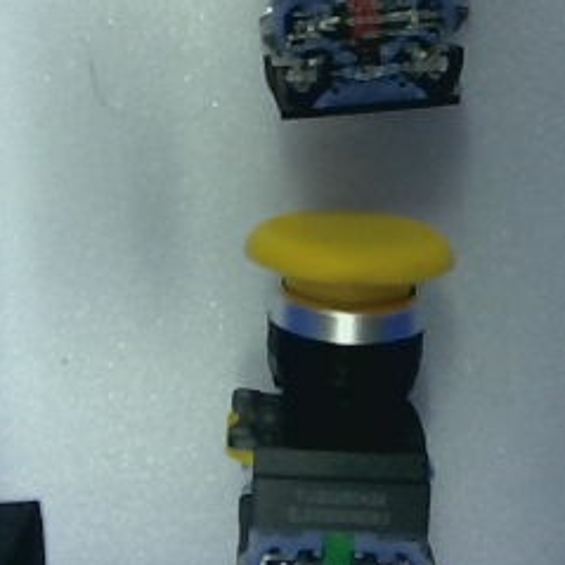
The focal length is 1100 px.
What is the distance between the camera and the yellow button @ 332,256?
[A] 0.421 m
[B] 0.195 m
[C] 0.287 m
[B]
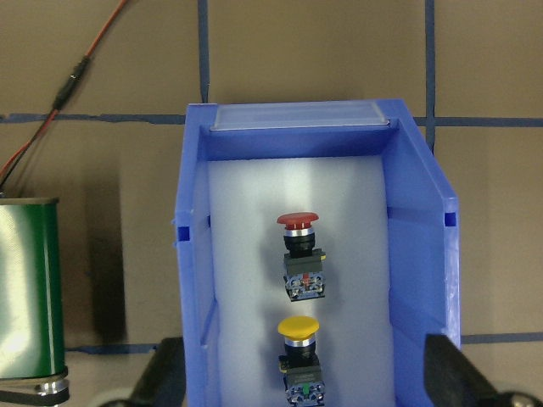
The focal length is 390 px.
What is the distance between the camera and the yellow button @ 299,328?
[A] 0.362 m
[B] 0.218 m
[A]
